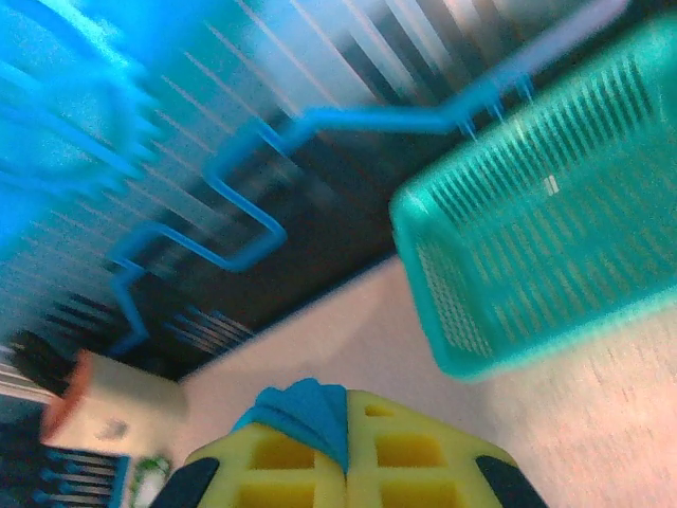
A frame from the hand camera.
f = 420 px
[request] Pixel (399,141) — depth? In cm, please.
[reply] 50.5 cm
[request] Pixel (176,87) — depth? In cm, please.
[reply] 43.4 cm
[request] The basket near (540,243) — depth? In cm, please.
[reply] 49.1 cm
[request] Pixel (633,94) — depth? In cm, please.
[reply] 44.2 cm
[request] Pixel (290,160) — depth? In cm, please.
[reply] 51.4 cm
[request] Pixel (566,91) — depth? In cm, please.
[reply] 44.2 cm
